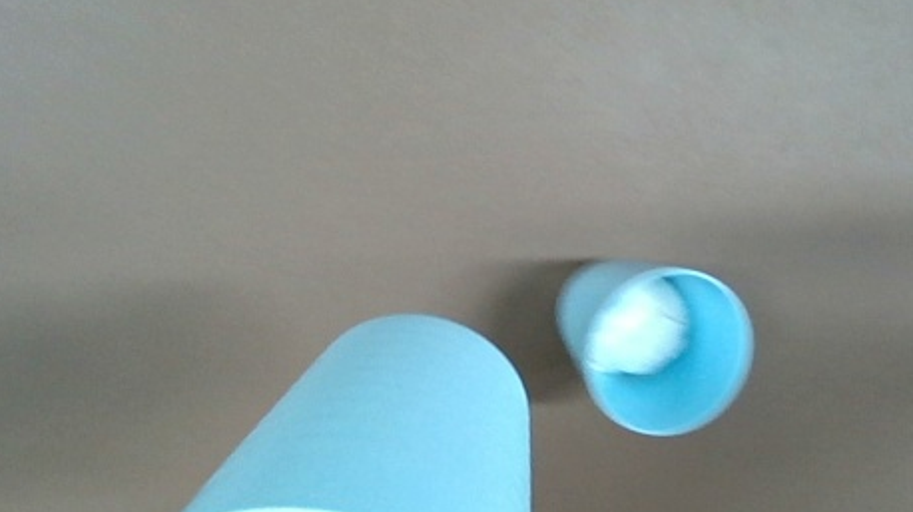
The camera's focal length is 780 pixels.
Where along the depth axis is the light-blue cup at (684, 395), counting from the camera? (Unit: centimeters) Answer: 38.5 centimeters.
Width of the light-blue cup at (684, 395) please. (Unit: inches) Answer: 3.5 inches.
